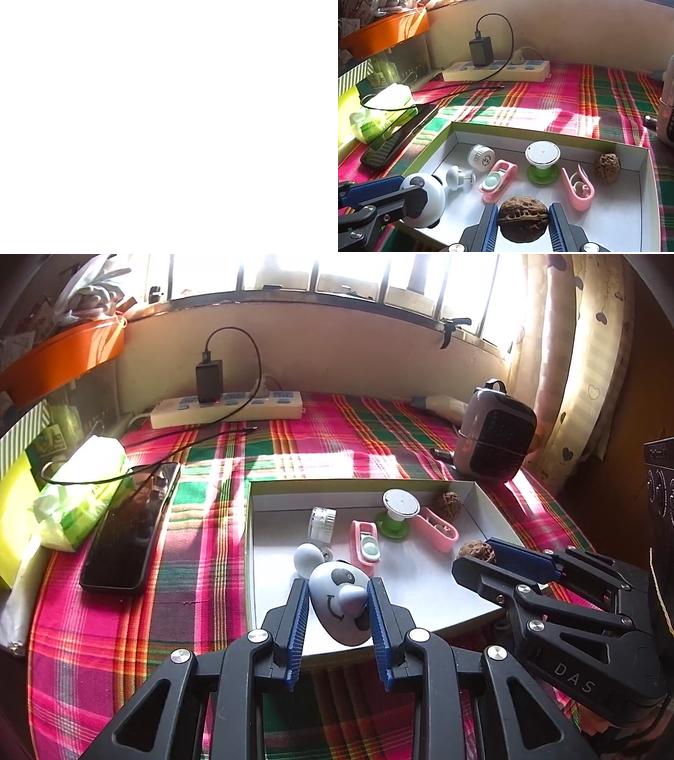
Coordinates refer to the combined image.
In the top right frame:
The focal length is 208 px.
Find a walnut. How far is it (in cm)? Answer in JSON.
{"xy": [522, 222], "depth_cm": 10.8}
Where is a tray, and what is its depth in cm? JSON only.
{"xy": [645, 200], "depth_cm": 16.9}
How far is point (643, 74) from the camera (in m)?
0.421
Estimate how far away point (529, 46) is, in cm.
47.8
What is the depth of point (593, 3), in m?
0.358
